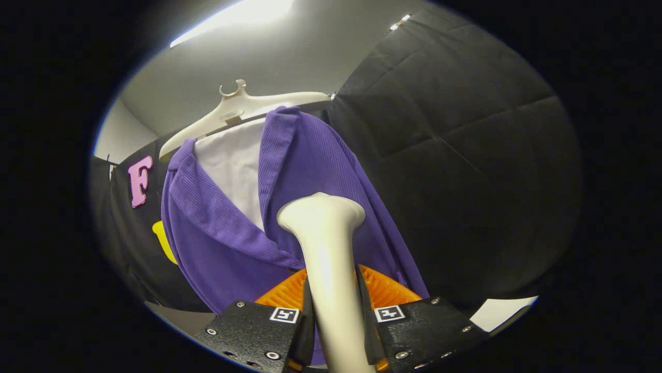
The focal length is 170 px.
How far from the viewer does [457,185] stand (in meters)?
0.489

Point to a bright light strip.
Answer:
(238,17)

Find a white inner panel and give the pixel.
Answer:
[232,161]

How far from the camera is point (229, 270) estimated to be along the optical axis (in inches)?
7.14

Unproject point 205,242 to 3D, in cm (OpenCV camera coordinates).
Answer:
(-18.6, 8.1, 17.9)

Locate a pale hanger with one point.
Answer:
(243, 106)

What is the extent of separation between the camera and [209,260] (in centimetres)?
17.6

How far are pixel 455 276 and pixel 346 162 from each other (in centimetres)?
72.3

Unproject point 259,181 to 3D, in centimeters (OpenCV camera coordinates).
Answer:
(-10.2, -1.9, 21.2)

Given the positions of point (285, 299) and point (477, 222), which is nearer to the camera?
point (285, 299)

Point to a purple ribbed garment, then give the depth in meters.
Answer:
[315,171], 0.240 meters

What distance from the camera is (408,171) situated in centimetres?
69.7

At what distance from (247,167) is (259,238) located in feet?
0.388

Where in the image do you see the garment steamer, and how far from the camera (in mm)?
(326,243), 128 mm

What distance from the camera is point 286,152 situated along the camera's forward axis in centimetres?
22.2

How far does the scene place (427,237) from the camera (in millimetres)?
656

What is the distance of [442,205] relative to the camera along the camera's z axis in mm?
563

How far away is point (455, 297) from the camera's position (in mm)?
485

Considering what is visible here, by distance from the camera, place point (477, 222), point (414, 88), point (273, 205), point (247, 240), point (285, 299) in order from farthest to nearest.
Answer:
point (414, 88), point (477, 222), point (273, 205), point (247, 240), point (285, 299)

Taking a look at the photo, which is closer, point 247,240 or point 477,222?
point 247,240

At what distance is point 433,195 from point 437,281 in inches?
19.33

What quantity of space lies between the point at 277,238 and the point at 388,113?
0.767 m
